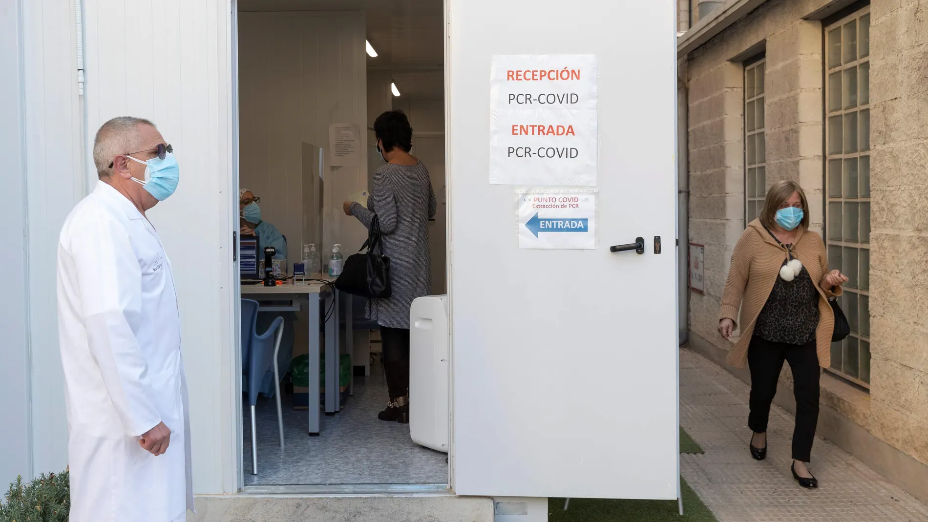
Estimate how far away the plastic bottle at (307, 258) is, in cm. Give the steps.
Endpoints: (308, 243), (306, 276)
True span ≈ 25.0 cm
Span in the image = sqrt((308 - 306)^2 + (276 - 243)^2) = 33 px
Focal length ≈ 850 px
Distance from the camera = focal length * true span / span in the image = 850 * 25.0 / 33 = 643.9 cm
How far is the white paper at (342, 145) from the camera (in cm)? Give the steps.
Endpoints: (344, 123), (344, 166)
True span ≈ 35.7 cm
Span in the image = 166 - 123 = 43 px
Distance from the camera = focal length * true span / span in the image = 850 * 35.7 / 43 = 705.7 cm
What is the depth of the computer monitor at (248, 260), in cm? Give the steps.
Endpoints: (250, 235), (250, 279)
True span ≈ 28.5 cm
Span in the image = 279 - 235 = 44 px
Distance from the camera = focal length * true span / span in the image = 850 * 28.5 / 44 = 550.6 cm
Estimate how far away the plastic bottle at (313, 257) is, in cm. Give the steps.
Endpoints: (310, 243), (313, 275)
True span ≈ 24.7 cm
Span in the image = sqrt((313 - 310)^2 + (275 - 243)^2) = 32 px
Distance from the camera = focal length * true span / span in the image = 850 * 24.7 / 32 = 656.1 cm
